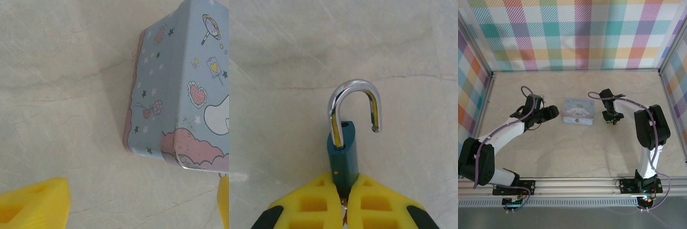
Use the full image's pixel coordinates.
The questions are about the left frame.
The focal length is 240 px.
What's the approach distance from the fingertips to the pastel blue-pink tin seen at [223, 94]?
About 93 mm along the axis.
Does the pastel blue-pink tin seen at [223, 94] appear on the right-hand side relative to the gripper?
Yes
